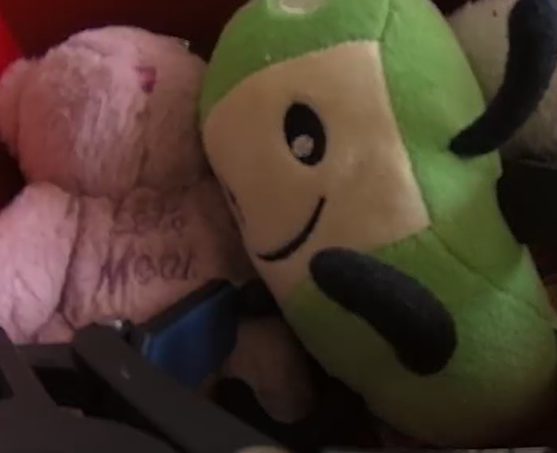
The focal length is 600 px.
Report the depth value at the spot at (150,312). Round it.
Estimated at 14 centimetres.
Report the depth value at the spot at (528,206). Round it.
Estimated at 12 centimetres.
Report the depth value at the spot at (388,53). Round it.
Estimated at 13 centimetres.
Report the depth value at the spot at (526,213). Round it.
Estimated at 12 centimetres.
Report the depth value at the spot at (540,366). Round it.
Estimated at 12 centimetres.
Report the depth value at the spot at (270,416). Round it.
Estimated at 15 centimetres.
